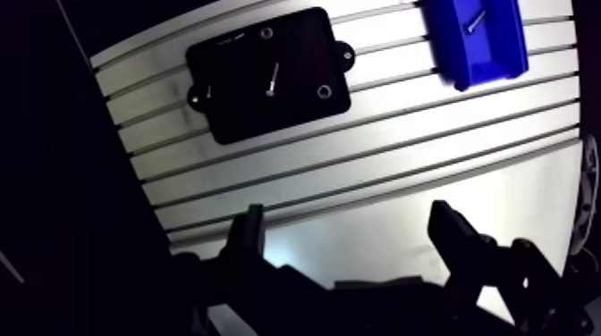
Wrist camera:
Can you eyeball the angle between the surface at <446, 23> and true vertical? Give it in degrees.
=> 1
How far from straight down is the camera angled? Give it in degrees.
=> 21
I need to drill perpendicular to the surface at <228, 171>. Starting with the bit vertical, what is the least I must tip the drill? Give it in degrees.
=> 0
